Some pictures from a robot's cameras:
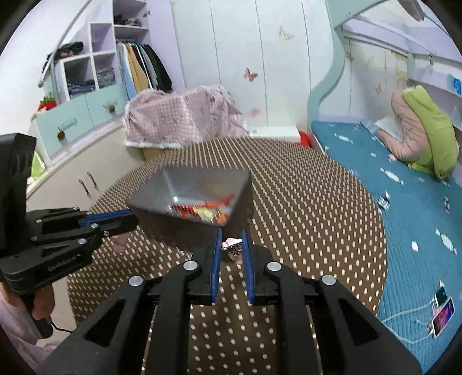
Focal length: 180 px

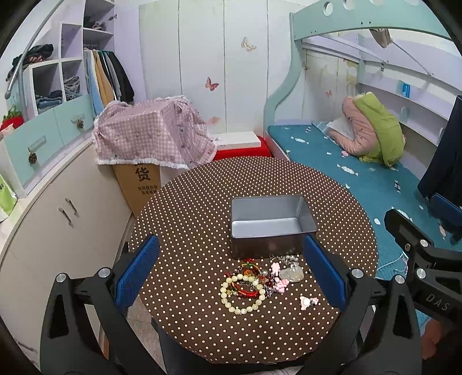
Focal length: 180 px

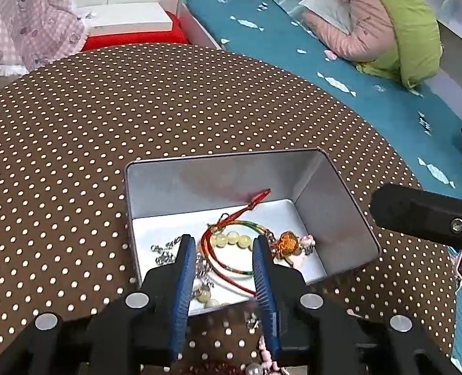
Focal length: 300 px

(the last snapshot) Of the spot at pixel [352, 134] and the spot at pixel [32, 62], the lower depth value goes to the spot at pixel [352, 134].
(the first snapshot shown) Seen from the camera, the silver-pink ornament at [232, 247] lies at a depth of 4.9 in.
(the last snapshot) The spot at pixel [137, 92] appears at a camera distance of 12.5 in.
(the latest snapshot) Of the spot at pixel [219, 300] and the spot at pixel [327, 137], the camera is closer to the spot at pixel [219, 300].
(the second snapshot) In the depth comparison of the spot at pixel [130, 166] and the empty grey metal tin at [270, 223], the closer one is the empty grey metal tin at [270, 223].
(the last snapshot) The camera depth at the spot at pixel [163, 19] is 45.7 in.
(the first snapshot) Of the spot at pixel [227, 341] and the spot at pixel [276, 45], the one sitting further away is the spot at pixel [276, 45].
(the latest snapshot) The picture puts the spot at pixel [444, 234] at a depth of 3.6 in.
